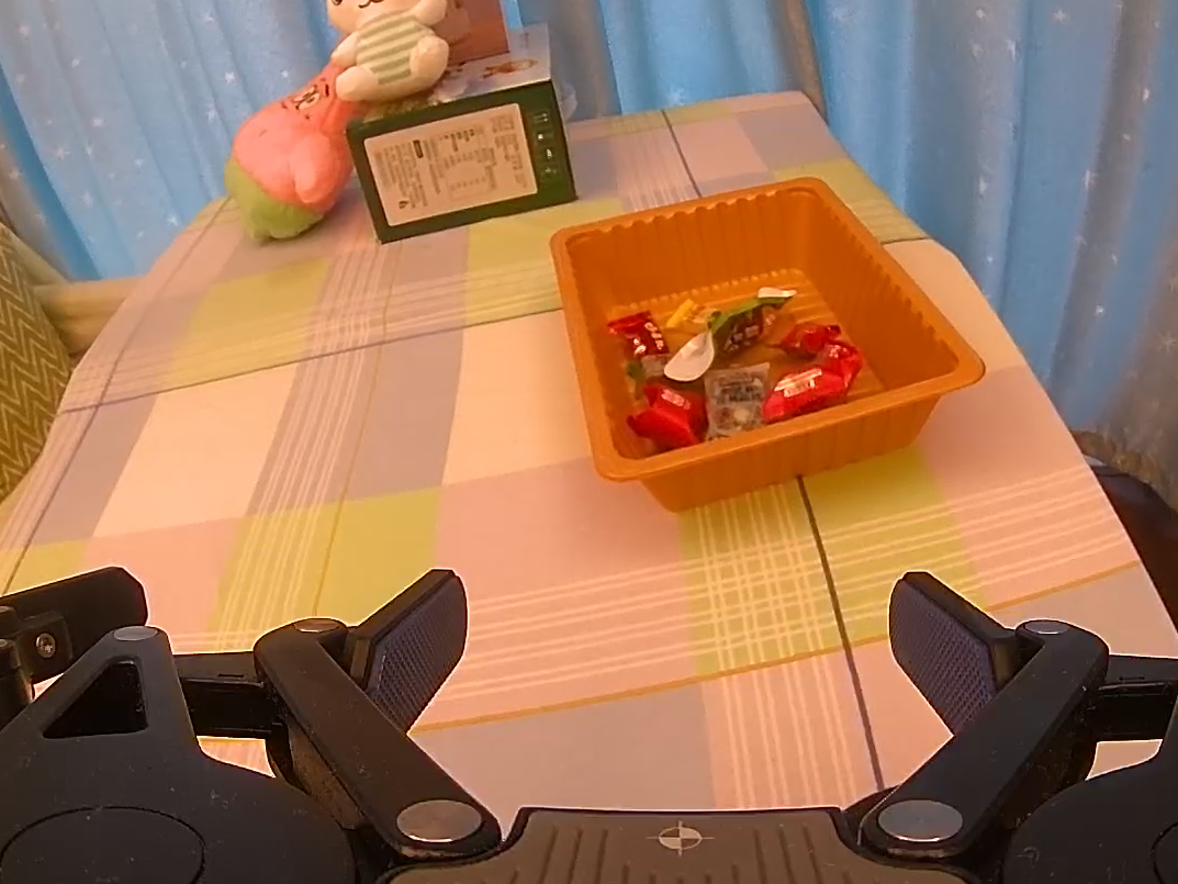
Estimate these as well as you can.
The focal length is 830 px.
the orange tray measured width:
22 centimetres
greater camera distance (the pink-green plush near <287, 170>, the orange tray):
the pink-green plush
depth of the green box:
74 centimetres
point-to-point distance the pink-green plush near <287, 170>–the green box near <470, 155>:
21 centimetres
